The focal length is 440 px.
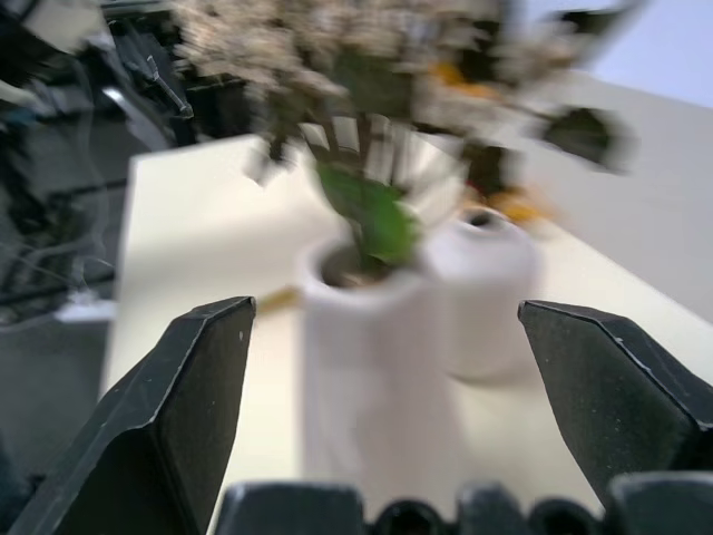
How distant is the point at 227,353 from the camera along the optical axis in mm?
84

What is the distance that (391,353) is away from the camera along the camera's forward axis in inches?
5.62

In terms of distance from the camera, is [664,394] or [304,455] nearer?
[664,394]

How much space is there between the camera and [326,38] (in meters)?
0.10

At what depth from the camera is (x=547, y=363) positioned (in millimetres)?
93

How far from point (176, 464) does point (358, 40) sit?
9.4 centimetres

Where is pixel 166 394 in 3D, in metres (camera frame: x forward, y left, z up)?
(0.060, 0.025, -0.017)

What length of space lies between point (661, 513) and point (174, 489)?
0.06m

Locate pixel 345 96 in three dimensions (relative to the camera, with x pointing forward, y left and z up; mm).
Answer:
(111, 1, 43)

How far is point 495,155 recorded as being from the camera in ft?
0.43

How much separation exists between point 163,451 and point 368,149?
0.09m

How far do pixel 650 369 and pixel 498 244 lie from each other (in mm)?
187

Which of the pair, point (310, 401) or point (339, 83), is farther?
point (310, 401)

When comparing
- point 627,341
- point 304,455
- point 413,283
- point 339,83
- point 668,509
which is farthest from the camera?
point 304,455

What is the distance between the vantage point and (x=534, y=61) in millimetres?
112

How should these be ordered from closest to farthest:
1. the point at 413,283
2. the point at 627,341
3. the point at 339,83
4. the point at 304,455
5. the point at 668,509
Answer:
1. the point at 668,509
2. the point at 627,341
3. the point at 339,83
4. the point at 413,283
5. the point at 304,455

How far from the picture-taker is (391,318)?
136mm

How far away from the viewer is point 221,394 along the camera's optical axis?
0.08 metres

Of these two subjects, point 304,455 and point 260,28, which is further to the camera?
point 304,455

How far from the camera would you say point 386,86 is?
0.355 feet

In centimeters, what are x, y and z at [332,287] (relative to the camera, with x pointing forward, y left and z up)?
(14.4, 0.6, -0.7)

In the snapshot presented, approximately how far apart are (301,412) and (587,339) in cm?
11.9
